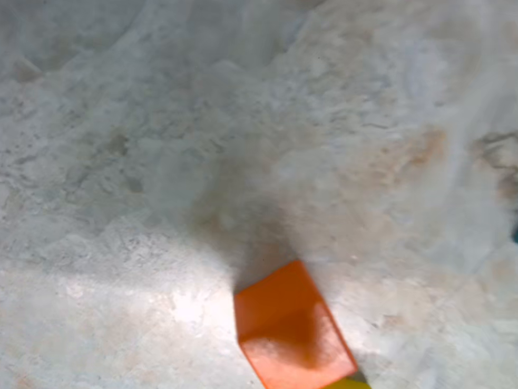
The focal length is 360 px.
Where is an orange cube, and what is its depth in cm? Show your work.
Position in the image: (293, 345)
Opposite edges: (246, 356), (330, 313)
Span in the image = √((330 − 246)² + (356 − 313)²) = 94 px
True span ≈ 2.8 cm
Depth = focal length × true span / span in the image = 360 × 2.8 / 94 = 10.7 cm
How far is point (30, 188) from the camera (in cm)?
12.3
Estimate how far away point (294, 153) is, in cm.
12.0
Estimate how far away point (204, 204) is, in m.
0.125
